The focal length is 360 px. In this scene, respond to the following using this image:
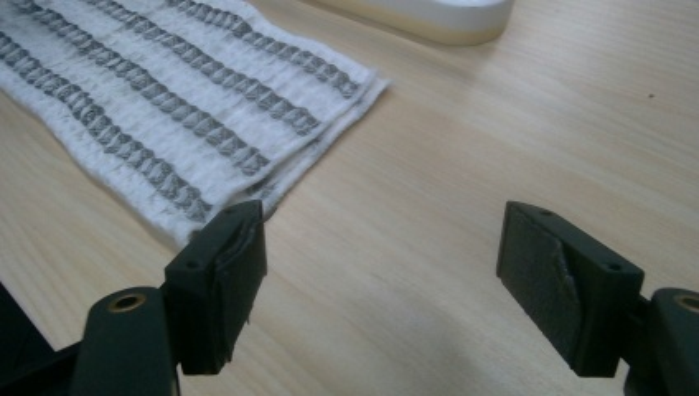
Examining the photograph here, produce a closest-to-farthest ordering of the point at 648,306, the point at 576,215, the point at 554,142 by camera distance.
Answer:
the point at 648,306 → the point at 576,215 → the point at 554,142

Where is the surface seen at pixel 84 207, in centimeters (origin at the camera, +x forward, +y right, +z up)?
(16.8, -12.4, -0.4)

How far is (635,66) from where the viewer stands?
8.02 inches

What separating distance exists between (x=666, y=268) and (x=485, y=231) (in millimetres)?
70

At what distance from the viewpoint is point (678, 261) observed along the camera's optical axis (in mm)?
142

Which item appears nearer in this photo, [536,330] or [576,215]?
[536,330]

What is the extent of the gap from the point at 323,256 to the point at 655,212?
144 millimetres

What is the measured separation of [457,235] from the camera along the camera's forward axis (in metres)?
0.15

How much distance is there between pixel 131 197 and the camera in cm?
16.4

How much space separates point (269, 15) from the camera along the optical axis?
25.0 centimetres

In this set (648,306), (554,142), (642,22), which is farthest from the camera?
(642,22)

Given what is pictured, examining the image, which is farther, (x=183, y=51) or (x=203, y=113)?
(x=183, y=51)

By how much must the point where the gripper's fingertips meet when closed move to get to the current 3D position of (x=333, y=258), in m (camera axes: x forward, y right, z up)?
(0.037, -0.015, -0.016)

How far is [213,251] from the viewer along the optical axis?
0.07 metres

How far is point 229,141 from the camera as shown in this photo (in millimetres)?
182

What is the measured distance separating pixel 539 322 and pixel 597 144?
133 millimetres

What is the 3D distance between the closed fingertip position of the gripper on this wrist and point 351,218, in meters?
0.05

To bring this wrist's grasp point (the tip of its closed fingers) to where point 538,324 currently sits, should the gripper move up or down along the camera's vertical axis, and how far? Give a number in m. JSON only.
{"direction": "down", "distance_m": 0.021}

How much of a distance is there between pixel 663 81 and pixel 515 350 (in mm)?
178

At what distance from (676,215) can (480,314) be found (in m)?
0.10

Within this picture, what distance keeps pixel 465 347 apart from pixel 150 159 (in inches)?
6.49

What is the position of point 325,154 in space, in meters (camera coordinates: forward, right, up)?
(0.180, -0.011, 0.023)

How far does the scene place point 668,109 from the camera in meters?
0.18

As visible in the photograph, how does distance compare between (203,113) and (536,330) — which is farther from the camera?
(203,113)

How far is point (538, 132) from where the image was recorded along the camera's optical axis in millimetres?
181

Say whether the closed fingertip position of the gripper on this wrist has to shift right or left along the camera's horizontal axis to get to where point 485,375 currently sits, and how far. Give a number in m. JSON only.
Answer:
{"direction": "right", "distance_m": 0.039}

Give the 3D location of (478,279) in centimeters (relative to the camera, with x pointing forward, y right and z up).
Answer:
(14.2, 5.2, -3.2)
